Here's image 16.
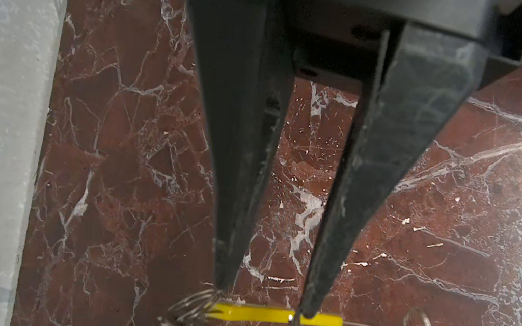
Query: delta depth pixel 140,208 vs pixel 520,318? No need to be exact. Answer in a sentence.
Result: Pixel 140,208 is farther from the camera than pixel 520,318 by 20 centimetres.
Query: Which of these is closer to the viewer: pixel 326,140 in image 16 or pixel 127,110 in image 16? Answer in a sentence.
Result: For pixel 326,140 in image 16 versus pixel 127,110 in image 16, closer to the camera is pixel 326,140 in image 16.
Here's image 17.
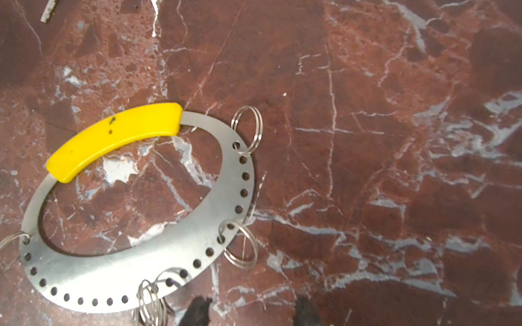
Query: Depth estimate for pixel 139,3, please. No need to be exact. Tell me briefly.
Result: Pixel 139,3 is at a depth of 17 centimetres.
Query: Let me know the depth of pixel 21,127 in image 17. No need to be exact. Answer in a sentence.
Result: Looking through the camera, pixel 21,127 in image 17 is about 17 centimetres away.
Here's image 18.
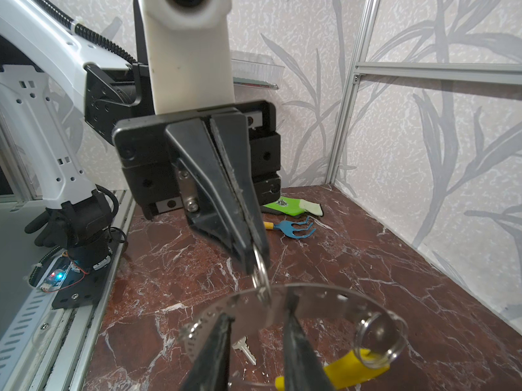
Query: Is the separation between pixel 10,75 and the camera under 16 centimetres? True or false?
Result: false
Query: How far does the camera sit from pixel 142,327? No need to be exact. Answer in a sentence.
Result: The distance between the camera and pixel 142,327 comes out to 35 centimetres.
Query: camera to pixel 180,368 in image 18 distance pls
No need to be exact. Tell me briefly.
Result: The depth of pixel 180,368 in image 18 is 31 centimetres.
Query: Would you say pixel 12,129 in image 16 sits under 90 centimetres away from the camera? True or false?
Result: true
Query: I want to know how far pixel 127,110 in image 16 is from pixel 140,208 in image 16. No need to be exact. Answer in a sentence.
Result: The real-world distance between pixel 127,110 in image 16 and pixel 140,208 in image 16 is approximately 15 centimetres.
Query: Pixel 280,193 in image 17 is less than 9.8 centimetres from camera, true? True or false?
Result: false
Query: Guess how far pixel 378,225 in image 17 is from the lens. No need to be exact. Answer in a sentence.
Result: Relative to the camera, pixel 378,225 in image 17 sits at a depth of 14 centimetres.
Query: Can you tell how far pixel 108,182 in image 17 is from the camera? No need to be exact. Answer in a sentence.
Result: The camera sees pixel 108,182 in image 17 at a depth of 16 centimetres.
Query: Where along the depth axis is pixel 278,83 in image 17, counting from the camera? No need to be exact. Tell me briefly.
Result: Pixel 278,83 in image 17 sits 16 centimetres from the camera.
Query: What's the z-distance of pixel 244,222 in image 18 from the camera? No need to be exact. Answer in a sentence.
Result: Looking through the camera, pixel 244,222 in image 18 is about 9 centimetres away.
